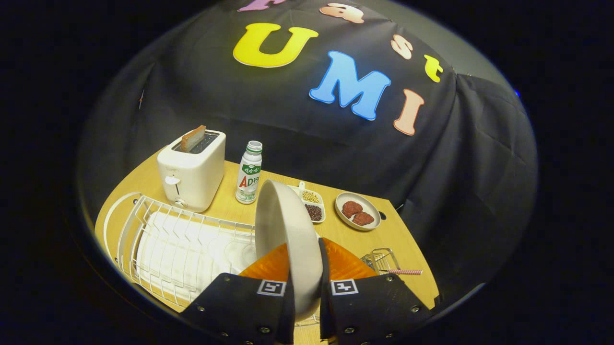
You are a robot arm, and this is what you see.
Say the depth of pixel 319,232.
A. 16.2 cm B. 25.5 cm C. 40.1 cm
C
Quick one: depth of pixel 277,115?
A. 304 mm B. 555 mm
B
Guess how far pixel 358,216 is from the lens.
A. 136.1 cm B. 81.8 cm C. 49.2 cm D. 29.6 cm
C
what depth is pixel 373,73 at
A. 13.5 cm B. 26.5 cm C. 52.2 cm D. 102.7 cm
C
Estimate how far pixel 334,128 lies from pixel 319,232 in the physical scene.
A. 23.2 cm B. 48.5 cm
B
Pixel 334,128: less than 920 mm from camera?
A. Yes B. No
A
